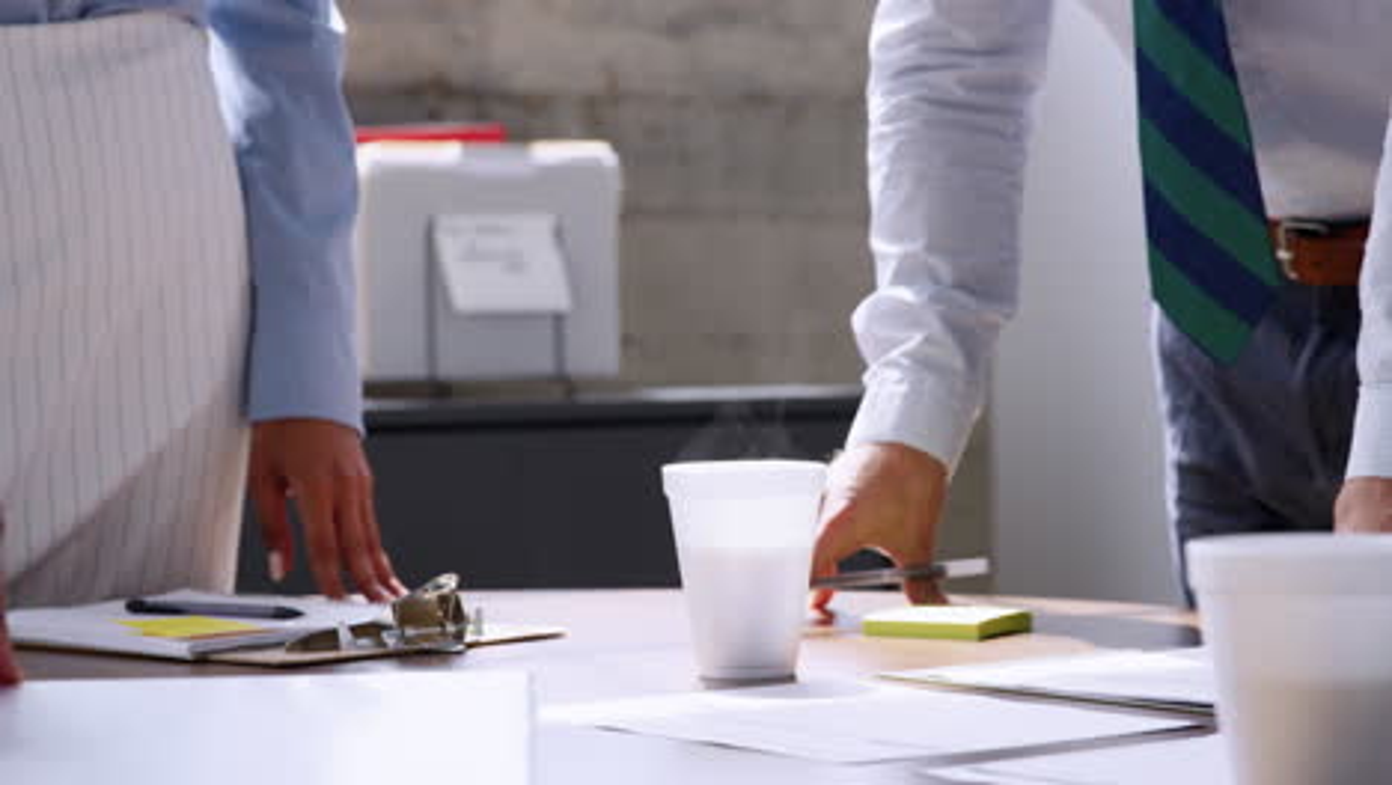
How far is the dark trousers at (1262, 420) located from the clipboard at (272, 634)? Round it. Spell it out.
sixty-seven centimetres
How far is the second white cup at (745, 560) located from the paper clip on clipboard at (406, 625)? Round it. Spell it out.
nineteen centimetres
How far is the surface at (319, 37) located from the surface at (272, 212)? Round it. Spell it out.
twelve centimetres
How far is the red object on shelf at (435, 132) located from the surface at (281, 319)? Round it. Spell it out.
one hundred fifty centimetres
